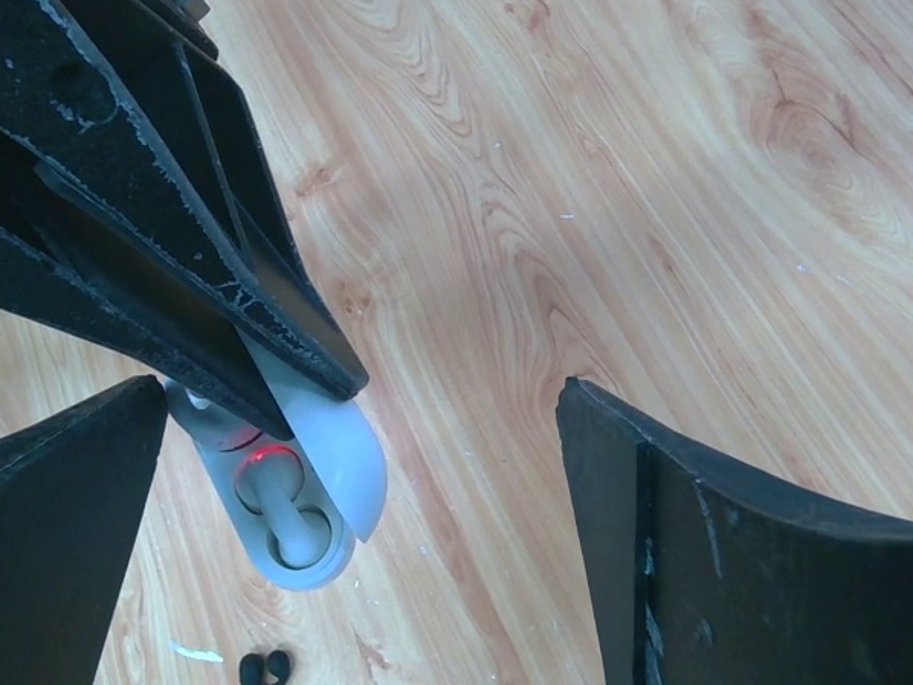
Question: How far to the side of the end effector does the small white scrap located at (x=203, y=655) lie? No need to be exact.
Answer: Left: 4 inches

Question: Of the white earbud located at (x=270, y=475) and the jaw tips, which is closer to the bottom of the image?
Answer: The white earbud located at (x=270, y=475)

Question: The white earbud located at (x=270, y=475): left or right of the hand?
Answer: Left

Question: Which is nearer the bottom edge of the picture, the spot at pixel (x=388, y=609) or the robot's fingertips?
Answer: The spot at pixel (x=388, y=609)

